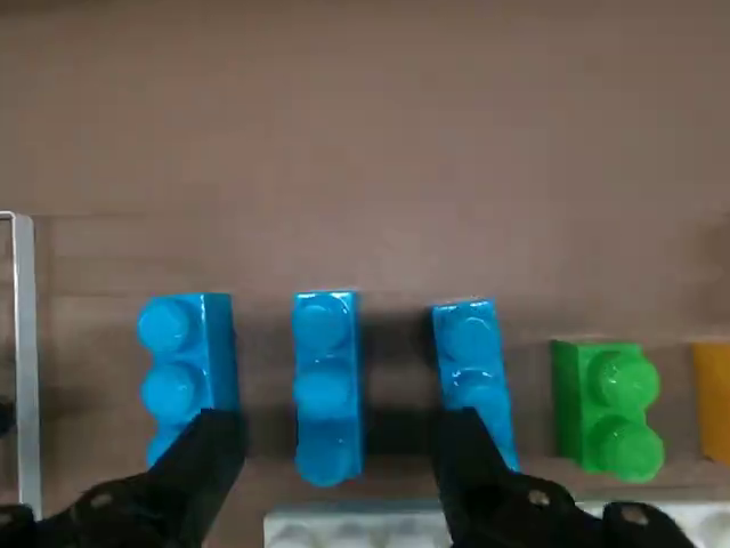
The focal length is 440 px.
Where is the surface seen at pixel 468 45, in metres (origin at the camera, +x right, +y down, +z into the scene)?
(0.061, -0.143, 0.268)

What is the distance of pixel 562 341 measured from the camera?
0.250 m

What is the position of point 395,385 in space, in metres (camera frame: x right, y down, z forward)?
(0.016, 0.062, 0.258)

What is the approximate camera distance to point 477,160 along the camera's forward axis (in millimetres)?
263

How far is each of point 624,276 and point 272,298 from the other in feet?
0.679

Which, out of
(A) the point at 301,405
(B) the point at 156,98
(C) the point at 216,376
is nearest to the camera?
(A) the point at 301,405

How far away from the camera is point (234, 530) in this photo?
10.22 inches

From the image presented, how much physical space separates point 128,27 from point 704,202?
37.0 cm

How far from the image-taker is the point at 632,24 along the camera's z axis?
0.262m

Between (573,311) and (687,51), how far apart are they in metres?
0.168

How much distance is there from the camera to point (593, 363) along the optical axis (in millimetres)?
213

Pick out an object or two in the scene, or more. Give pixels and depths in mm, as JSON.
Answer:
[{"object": "green block", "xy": [605, 405], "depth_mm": 208}]

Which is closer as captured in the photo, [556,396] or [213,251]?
[556,396]

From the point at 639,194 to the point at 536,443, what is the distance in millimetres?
156

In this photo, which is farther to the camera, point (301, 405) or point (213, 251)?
point (213, 251)

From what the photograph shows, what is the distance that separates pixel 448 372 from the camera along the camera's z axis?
0.215 meters

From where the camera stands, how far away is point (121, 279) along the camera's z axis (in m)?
0.273

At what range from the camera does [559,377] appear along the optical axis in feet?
0.801
